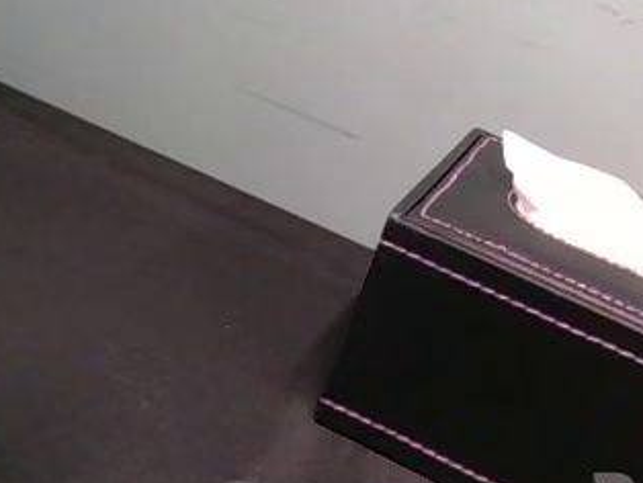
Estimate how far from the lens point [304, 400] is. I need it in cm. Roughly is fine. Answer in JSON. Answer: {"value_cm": 33}
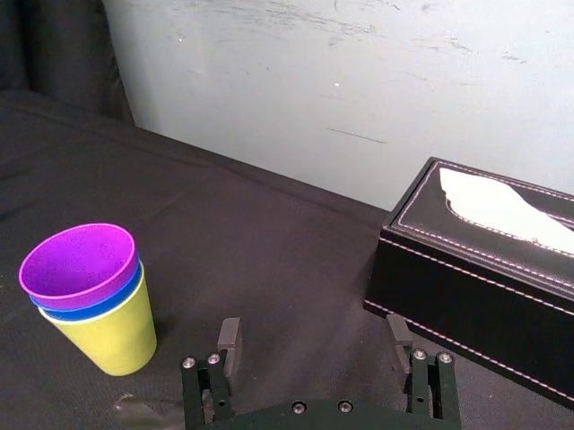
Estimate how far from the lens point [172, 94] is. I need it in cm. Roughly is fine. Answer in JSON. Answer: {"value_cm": 92}
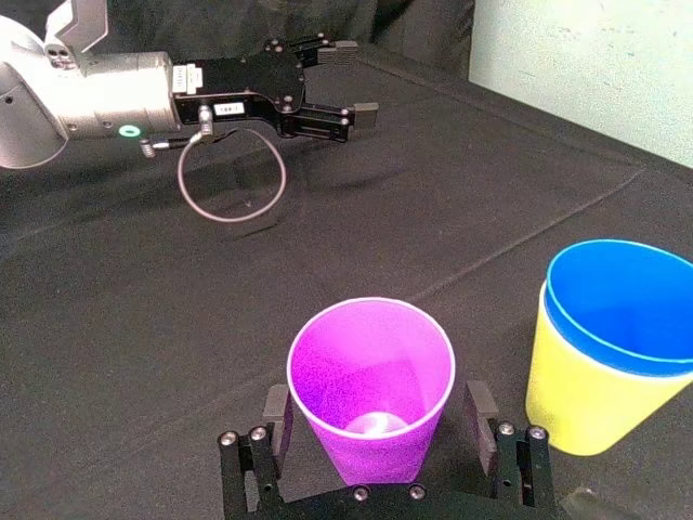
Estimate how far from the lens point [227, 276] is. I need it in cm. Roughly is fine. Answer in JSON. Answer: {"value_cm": 33}
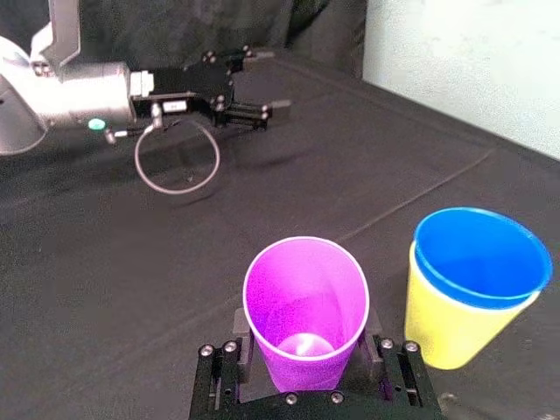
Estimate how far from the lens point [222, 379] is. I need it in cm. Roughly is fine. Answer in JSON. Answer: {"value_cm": 14}
